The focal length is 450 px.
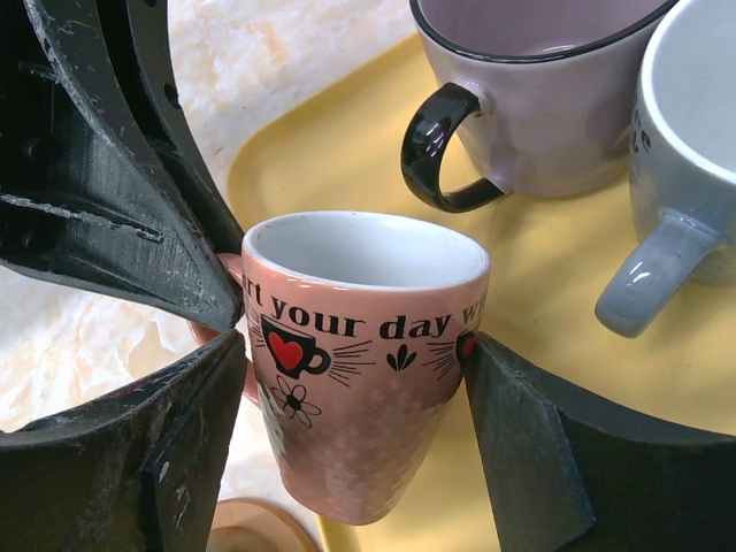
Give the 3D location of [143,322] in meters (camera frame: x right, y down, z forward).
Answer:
(-0.132, 0.025, 0.262)

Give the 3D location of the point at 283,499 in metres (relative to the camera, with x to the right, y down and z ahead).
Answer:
(-0.037, 0.096, 0.196)

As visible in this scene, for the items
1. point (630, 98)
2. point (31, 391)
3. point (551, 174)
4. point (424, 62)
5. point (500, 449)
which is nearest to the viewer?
point (500, 449)

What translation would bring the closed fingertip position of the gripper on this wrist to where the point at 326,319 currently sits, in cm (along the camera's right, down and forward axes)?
(-0.6, -1.1, -4.7)

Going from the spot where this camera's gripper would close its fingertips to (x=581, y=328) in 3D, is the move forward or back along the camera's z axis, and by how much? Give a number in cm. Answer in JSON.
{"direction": "forward", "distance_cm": 2.6}

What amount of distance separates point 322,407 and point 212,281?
5.7 centimetres

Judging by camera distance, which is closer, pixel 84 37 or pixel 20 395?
pixel 84 37

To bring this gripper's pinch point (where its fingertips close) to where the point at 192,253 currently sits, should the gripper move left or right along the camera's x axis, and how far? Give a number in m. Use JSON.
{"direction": "left", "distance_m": 0.051}

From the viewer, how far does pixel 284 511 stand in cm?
19.4

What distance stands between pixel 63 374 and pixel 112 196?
18.8 cm

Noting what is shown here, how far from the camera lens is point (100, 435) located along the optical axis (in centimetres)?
6.7

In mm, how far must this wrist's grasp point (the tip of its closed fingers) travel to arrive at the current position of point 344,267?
25

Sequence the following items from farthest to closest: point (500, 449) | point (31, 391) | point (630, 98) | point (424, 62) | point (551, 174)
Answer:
point (31, 391) → point (424, 62) → point (551, 174) → point (630, 98) → point (500, 449)

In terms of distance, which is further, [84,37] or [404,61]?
[404,61]

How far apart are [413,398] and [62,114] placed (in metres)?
0.13

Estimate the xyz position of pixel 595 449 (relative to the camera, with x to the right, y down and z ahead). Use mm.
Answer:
(35, 26, 68)

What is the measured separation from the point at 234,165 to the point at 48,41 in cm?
14.6

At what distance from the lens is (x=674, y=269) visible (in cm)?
10.7

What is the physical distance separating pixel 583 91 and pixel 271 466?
0.19 metres

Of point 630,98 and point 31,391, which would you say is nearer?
point 630,98

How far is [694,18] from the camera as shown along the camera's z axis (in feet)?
0.37

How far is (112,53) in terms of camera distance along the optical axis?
14.5 centimetres

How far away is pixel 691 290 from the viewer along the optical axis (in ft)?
0.54

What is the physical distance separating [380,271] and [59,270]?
0.346 ft

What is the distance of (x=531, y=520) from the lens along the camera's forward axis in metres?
0.09

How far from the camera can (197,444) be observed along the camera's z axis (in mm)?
103

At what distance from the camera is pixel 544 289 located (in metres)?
0.18
